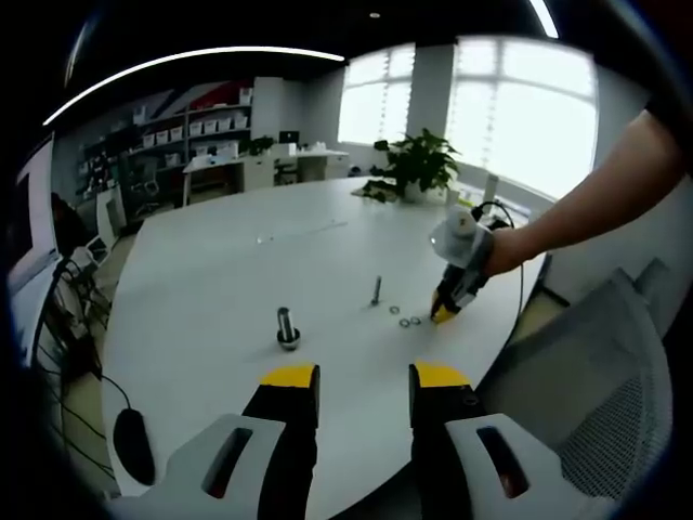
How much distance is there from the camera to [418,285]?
1.591 ft

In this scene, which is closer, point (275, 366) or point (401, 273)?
point (275, 366)

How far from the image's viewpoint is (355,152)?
3968mm

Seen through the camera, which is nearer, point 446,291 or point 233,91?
point 446,291

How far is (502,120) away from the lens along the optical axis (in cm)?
187.7

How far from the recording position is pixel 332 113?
4.102m

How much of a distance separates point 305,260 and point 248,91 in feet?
18.504

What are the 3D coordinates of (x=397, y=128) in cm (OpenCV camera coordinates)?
(57.2, -213.2, 312.2)

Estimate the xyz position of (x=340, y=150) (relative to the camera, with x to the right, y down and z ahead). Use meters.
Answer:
(-0.425, -2.325, 4.255)

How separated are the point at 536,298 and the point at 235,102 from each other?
21.643ft

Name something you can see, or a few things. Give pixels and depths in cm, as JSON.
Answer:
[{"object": "stud", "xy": [377, 289], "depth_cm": 39.8}]

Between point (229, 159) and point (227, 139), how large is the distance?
2.311 meters

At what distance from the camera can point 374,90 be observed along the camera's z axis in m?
3.186

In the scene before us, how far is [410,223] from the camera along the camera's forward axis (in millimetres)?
798

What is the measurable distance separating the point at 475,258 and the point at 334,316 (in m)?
0.245

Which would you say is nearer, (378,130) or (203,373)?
(203,373)

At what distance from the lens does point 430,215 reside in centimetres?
91.5

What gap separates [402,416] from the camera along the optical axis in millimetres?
239
